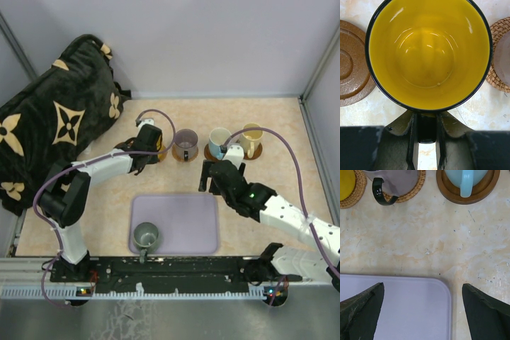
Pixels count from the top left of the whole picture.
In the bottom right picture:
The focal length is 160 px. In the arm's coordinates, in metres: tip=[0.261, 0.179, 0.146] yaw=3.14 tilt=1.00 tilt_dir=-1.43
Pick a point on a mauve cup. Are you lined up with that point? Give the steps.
Mauve cup: pixel (395, 180)
Going straight down, the gripper lands at: (440, 285)
Error right in the image ≈ -0.059 m
Error up in the image ≈ 0.163 m
Image right, in the arm's axes = (cos(yaw), sin(yaw)) = (cos(3.14), sin(3.14)) = (-1.000, 0.002)
Image up, in the arm's axes = (-sin(yaw), cos(yaw)) = (-0.002, -1.000)
Move = error right × image right + error up × image up = -0.059 × (-1.000, 0.002) + 0.163 × (-0.002, -1.000) = (0.059, -0.163) m
Target = tip + move = (0.261, 0.179) + (0.059, -0.163) = (0.320, 0.016) m
Length of the move = √(0.059² + (-0.163)²) = 0.173 m
Lined up (within 0.02 m)? 0.173 ≥ 0.02, so no
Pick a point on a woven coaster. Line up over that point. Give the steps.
Woven coaster: pixel (359, 189)
Going straight down, the gripper lands at: (440, 285)
Error right in the image ≈ -0.163 m
Error up in the image ≈ 0.194 m
Image right, in the arm's axes = (cos(yaw), sin(yaw)) = (cos(3.14), sin(3.14)) = (-1.000, 0.002)
Image up, in the arm's axes = (-sin(yaw), cos(yaw)) = (-0.002, -1.000)
Move = error right × image right + error up × image up = -0.163 × (-1.000, 0.002) + 0.194 × (-0.002, -1.000) = (0.163, -0.194) m
Target = tip + move = (0.261, 0.179) + (0.163, -0.194) = (0.424, -0.015) m
Length of the move = √(0.163² + (-0.194)²) = 0.253 m
Lined up to begin with (within 0.02 m)? 0.253 ≥ 0.02, so no
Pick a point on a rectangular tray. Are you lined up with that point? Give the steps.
Rectangular tray: pixel (415, 316)
Going straight down, the gripper lands at: (440, 285)
Error right in the image ≈ -0.046 m
Error up in the image ≈ -0.055 m
Image right, in the arm's axes = (cos(yaw), sin(yaw)) = (cos(3.14), sin(3.14)) = (-1.000, 0.002)
Image up, in the arm's axes = (-sin(yaw), cos(yaw)) = (-0.002, -1.000)
Move = error right × image right + error up × image up = -0.046 × (-1.000, 0.002) + (-0.055) × (-0.002, -1.000) = (0.046, 0.055) m
Target = tip + move = (0.261, 0.179) + (0.046, 0.055) = (0.307, 0.234) m
Length of the move = √(0.046² + 0.055²) = 0.072 m
Lined up (within 0.02 m)? 0.072 ≥ 0.02, so no
